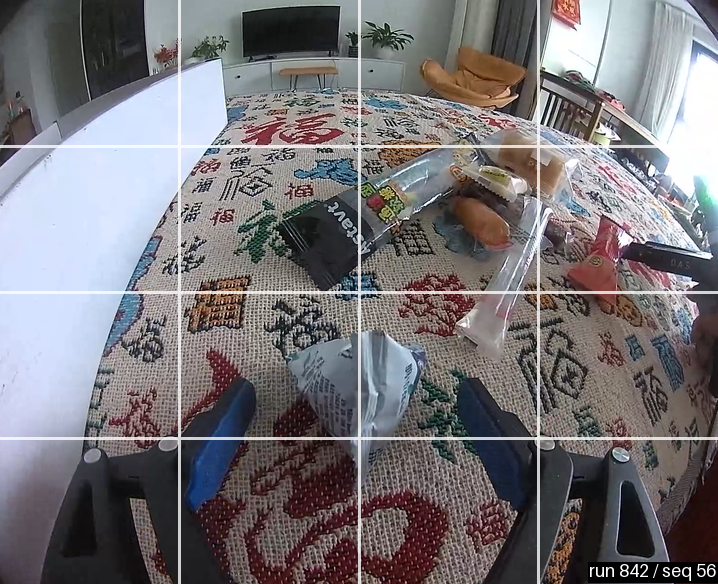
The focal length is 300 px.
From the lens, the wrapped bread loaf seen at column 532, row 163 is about 24.5 cm away.
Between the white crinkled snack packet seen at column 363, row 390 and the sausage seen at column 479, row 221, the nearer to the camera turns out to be the white crinkled snack packet.
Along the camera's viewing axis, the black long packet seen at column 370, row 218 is 17.4 cm out.
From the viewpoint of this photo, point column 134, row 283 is 15.2 cm away.
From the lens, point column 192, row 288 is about 15.4 cm away.
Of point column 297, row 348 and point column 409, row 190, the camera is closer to point column 297, row 348.
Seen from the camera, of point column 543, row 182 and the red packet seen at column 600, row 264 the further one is point column 543, row 182.
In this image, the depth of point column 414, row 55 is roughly 214.3 cm.
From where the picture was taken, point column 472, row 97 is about 149.2 cm away.
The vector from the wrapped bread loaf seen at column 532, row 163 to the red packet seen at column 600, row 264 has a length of 13.3 cm.
